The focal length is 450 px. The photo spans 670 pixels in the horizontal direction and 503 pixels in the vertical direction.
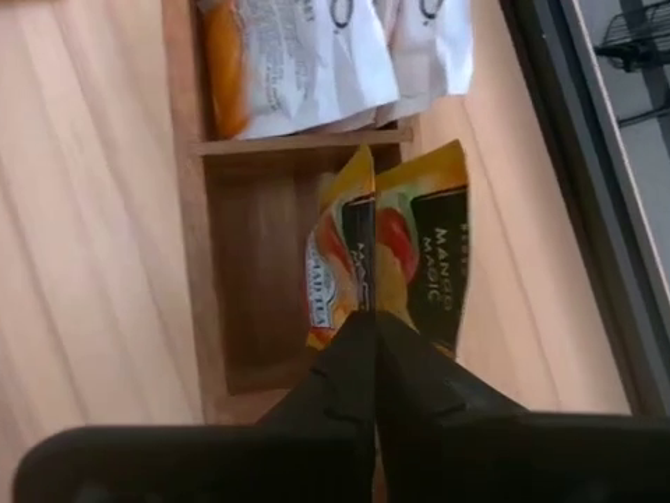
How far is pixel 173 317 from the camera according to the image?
0.586 feet

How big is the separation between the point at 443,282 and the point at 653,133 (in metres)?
1.459

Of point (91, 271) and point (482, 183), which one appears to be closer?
point (91, 271)

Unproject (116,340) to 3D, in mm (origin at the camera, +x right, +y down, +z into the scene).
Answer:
(-85, 35, 174)

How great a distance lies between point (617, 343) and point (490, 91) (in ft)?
0.432

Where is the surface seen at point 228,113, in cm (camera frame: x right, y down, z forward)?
(-3.8, -4.9, 16.2)

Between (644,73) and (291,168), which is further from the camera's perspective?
(644,73)

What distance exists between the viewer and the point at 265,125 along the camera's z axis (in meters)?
0.154

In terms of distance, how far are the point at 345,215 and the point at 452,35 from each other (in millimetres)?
58

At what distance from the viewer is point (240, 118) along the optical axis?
0.160 meters

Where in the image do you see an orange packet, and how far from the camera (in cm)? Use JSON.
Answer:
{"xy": [408, 245], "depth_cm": 12.7}

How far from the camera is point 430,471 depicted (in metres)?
0.062

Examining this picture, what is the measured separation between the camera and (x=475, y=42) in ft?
0.689

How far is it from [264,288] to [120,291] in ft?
0.184

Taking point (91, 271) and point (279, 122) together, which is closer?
point (279, 122)

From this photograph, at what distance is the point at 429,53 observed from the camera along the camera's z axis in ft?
0.414

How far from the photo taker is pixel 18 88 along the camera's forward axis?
0.171 metres

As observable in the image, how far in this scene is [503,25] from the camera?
21.3 centimetres
